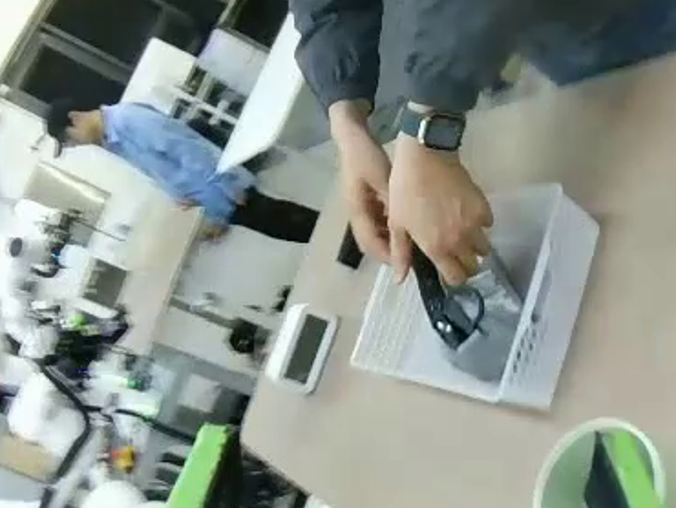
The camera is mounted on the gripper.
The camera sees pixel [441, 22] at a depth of 0.513 m.
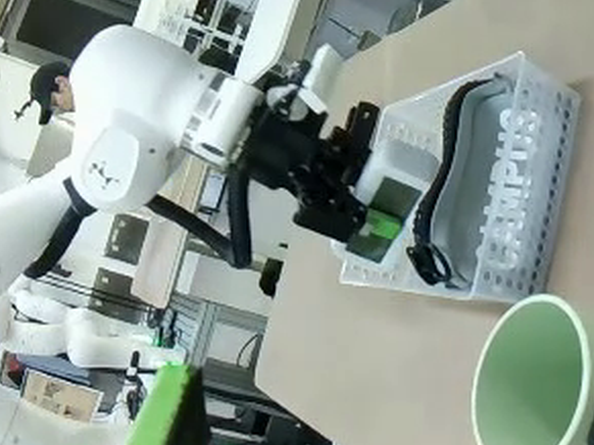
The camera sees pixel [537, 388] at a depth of 0.378 m.
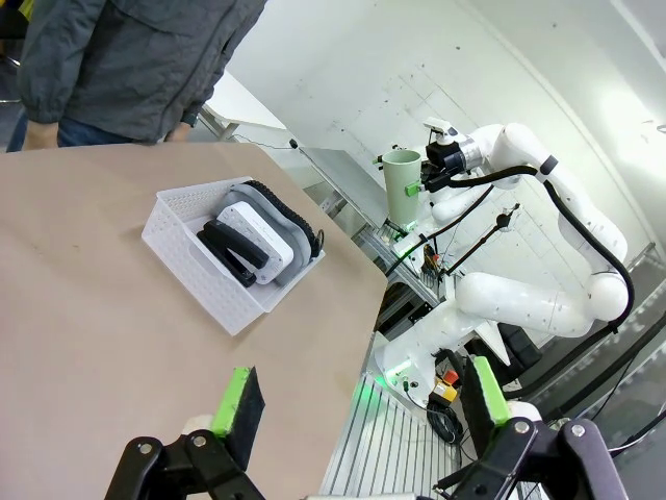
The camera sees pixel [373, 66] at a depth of 3.219 m.
